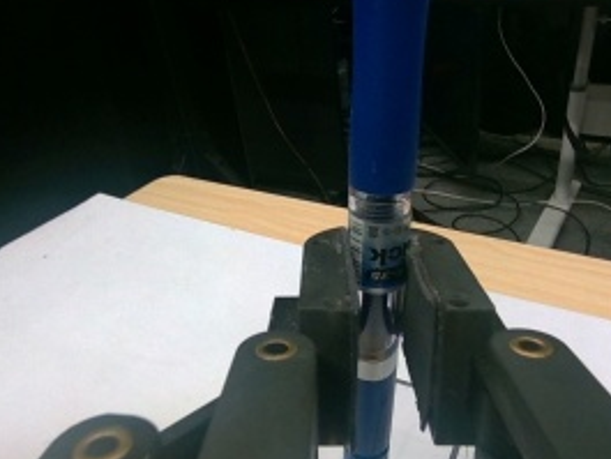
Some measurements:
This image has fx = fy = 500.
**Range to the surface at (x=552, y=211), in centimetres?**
The camera is 153 centimeters from the surface at (x=552, y=211).

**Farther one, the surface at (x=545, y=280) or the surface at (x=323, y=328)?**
The surface at (x=545, y=280) is deeper.

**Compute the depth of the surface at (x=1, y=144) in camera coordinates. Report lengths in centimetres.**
96 centimeters, roughly.

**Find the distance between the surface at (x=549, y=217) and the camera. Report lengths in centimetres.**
Around 150 centimeters.

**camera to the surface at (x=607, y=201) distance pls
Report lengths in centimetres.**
Close to 155 centimeters.

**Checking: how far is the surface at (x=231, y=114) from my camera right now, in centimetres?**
159 centimeters.

